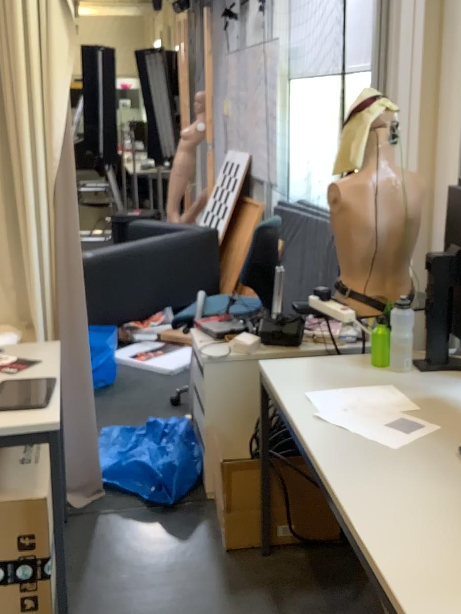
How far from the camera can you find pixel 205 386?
3354mm

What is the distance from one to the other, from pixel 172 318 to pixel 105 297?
24.0 inches

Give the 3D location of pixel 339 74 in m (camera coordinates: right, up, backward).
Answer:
(0.66, 1.40, -4.73)

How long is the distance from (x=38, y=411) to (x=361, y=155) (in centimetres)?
143

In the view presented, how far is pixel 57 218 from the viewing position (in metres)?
3.05

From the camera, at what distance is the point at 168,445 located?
348 centimetres

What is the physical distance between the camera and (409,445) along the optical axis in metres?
2.09

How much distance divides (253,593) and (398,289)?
3.85 ft

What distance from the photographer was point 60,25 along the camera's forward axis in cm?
292

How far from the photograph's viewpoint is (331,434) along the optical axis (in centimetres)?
215

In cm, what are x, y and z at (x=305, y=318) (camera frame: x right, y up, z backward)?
(30, -5, -321)

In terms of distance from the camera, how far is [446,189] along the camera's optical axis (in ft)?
10.0

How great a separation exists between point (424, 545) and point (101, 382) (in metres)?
3.08

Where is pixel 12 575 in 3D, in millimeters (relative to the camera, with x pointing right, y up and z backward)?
(-653, -804, -2463)

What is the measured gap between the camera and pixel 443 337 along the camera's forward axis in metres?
2.64

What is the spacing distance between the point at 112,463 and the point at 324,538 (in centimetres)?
94

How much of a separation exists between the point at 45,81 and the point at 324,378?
149 centimetres

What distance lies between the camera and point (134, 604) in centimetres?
265
